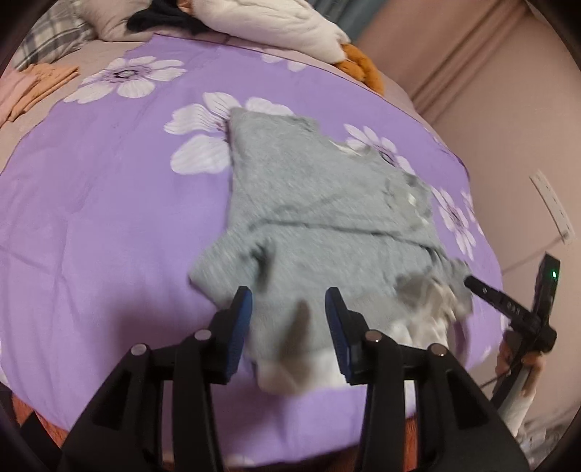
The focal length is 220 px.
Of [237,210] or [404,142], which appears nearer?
[237,210]

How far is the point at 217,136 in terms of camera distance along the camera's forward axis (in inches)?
9.97

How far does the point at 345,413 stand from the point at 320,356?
7.6 cm

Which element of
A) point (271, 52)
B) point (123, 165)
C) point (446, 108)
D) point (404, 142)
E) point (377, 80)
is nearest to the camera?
point (123, 165)

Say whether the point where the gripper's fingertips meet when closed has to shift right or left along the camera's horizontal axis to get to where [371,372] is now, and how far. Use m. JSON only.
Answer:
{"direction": "right", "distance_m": 0.029}

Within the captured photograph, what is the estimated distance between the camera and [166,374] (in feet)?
0.20

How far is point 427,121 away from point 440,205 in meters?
1.34

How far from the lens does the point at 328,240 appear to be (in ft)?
0.77

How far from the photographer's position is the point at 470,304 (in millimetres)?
252

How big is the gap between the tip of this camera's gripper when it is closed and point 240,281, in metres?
0.05

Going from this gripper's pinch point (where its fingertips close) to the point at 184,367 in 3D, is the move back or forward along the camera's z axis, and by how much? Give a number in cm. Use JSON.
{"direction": "back", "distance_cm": 7.3}

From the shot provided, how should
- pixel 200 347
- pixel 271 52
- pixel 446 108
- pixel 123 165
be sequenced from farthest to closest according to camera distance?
1. pixel 446 108
2. pixel 271 52
3. pixel 123 165
4. pixel 200 347

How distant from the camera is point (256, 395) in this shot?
12.6 cm

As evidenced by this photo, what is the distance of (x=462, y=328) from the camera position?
0.27 m

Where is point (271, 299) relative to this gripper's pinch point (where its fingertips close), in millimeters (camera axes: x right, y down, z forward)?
(-15, 12, 31)

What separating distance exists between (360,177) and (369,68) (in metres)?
0.70

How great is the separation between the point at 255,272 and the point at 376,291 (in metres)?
0.14

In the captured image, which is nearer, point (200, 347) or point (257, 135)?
point (200, 347)

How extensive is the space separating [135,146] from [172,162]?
0.06 metres

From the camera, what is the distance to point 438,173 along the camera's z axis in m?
0.63

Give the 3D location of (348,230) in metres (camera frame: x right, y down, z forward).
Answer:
(0.069, -0.008, 0.260)

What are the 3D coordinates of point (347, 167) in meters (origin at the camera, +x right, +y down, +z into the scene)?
(0.078, -0.097, 0.295)

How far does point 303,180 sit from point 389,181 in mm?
193

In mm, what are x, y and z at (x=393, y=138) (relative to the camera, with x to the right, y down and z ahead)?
(309, -297, 575)

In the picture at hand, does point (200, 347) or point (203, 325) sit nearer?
point (200, 347)

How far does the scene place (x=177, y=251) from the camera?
159mm

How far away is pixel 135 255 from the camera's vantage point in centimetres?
14.0
